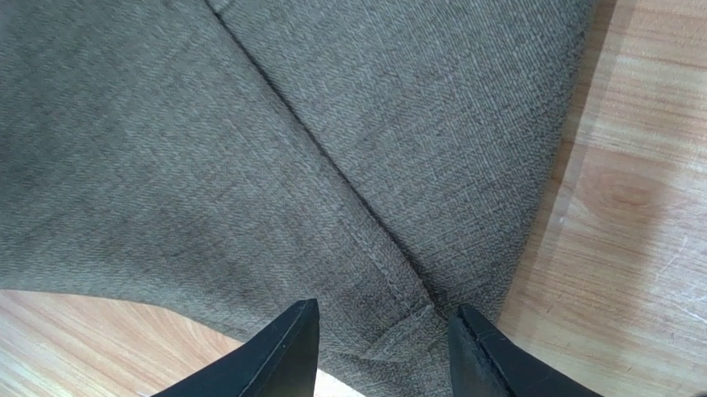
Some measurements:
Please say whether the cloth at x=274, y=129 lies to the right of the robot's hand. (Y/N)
N
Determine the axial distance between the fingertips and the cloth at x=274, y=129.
66 millimetres
